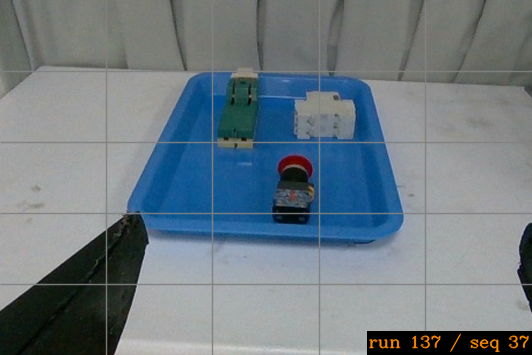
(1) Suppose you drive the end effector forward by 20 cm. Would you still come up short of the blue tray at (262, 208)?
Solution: yes
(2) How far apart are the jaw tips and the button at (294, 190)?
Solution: ~36.2 cm
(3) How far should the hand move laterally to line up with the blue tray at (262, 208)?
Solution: left by 3.1 cm
